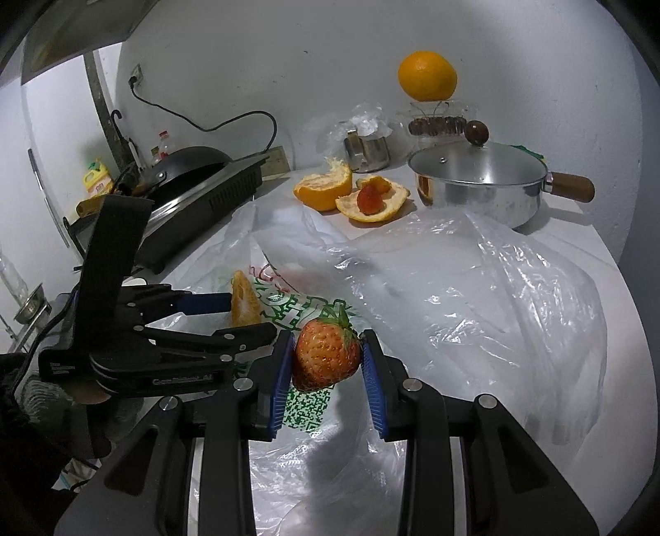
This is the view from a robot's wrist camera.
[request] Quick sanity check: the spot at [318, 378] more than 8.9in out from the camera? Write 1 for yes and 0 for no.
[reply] 0
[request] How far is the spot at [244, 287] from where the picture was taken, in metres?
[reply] 0.216m
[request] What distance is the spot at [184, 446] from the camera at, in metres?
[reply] 0.054m
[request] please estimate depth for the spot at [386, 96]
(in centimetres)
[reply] 43.3cm
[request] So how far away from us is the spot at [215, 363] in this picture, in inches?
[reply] 4.9in
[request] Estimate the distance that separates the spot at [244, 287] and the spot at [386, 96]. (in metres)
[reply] 0.480m
